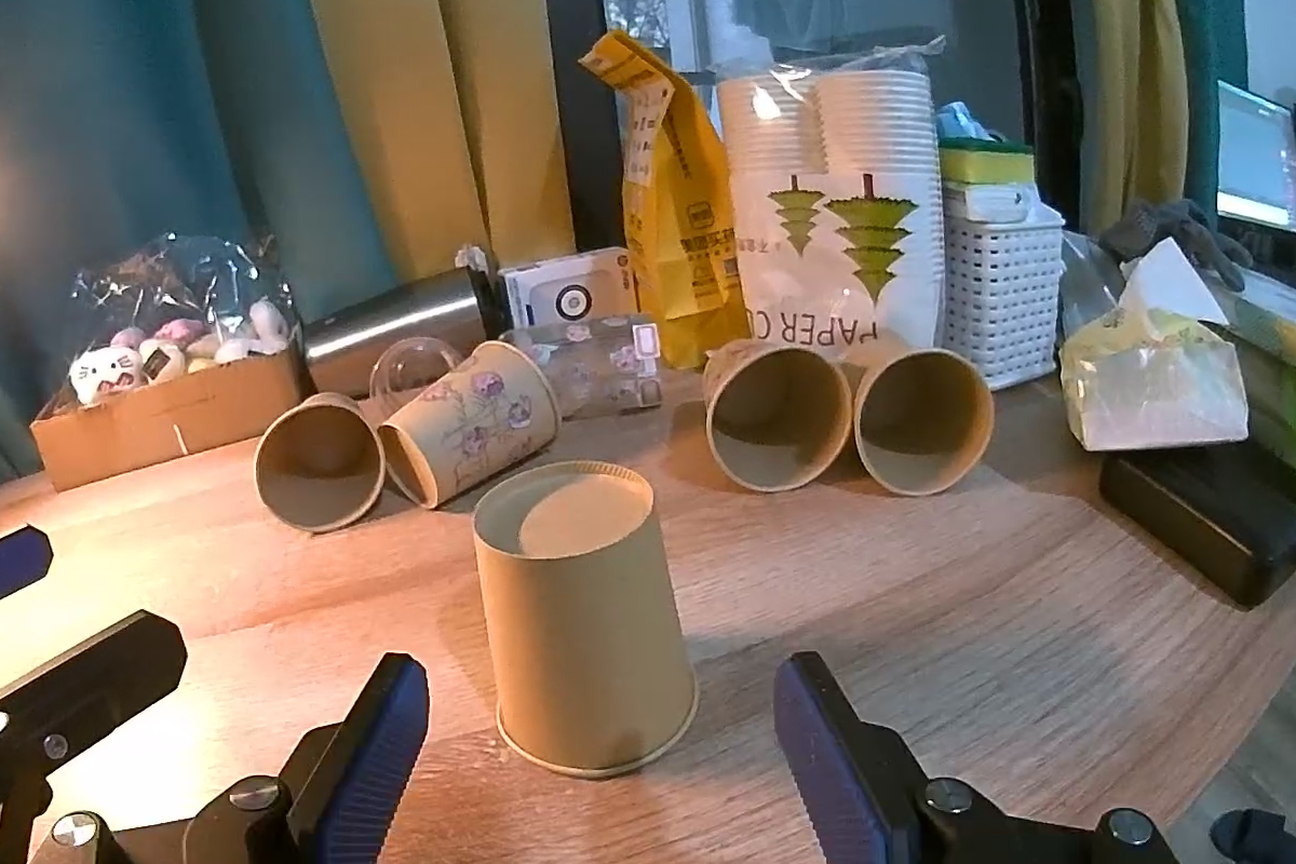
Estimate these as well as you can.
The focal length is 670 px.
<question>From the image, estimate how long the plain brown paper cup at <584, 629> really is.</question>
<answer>3.9 in.</answer>
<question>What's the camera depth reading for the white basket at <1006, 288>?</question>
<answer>13.7 in.</answer>
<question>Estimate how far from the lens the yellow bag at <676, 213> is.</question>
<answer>17.8 in.</answer>
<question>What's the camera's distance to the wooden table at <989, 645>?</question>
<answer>8.2 in.</answer>
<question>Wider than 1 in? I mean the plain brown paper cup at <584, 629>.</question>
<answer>Yes.</answer>
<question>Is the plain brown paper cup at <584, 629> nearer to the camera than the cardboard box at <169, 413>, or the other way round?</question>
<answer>The plain brown paper cup.</answer>
